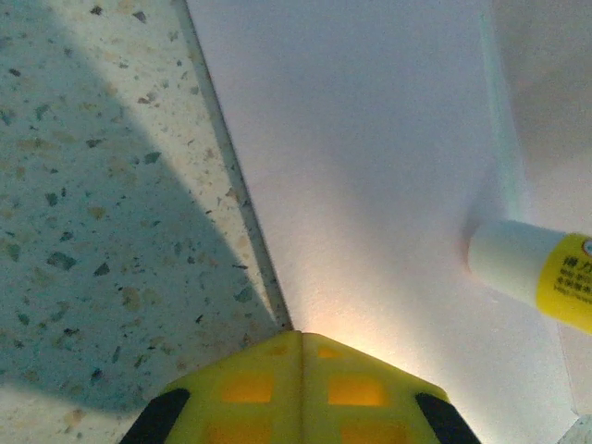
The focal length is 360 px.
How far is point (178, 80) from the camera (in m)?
0.083
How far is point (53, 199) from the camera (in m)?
0.072
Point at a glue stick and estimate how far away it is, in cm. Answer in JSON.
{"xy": [539, 265], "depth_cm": 9.8}
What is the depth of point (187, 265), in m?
0.083
